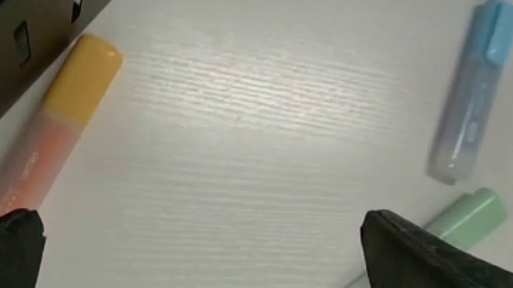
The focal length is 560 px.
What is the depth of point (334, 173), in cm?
31.1
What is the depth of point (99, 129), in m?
0.276
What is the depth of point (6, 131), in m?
0.263
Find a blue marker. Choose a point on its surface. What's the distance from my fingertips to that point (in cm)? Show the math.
Where the fingertips would meet: at (200, 220), depth ≈ 14.9 cm
Blue marker: at (495, 23), depth ≈ 33.7 cm
Ahead = object depth − fingertip depth = 33.7 − 14.9 = 18.8 cm
Right of the fingertips ≈ 17.2 cm
Down from the fingertips ≈ -9.9 cm
Distance = √(ahead² + right² + down²) = √(18.8² + 17.2² + (-9.9)²) = 27.3 cm
